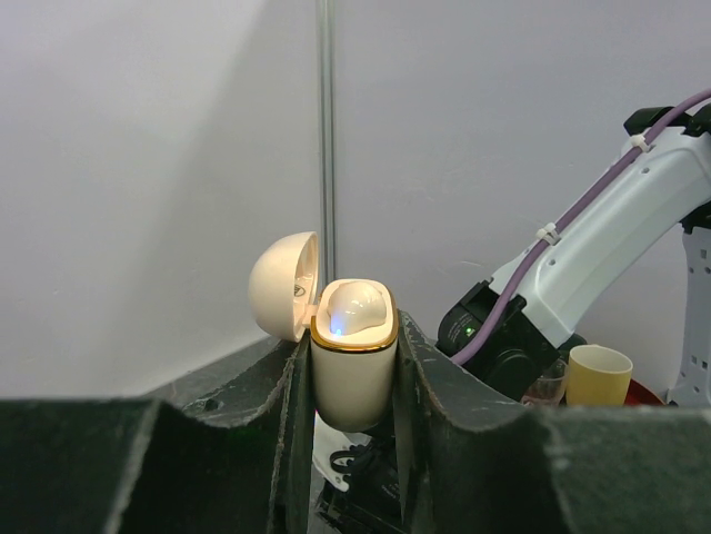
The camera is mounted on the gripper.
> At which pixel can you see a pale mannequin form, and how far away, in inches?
No pale mannequin form in this image.
